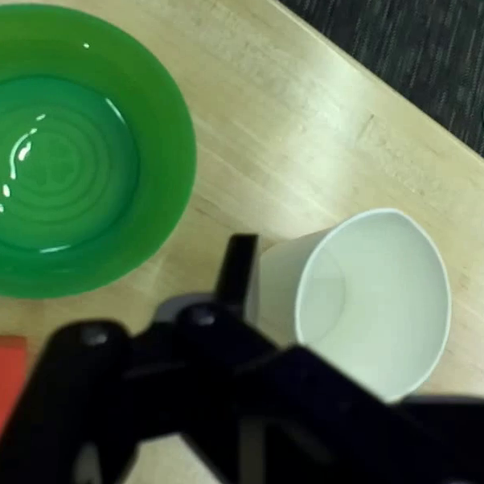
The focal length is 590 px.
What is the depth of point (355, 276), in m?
0.317
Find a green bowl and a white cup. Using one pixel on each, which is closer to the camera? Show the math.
Green bowl: pixel (33, 137), depth ≈ 27.8 cm
White cup: pixel (350, 298), depth ≈ 32.3 cm
Compare the depths: 27.8 < 32.3
Closer to the camera: green bowl
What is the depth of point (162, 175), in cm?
28.3
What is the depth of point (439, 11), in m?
1.713
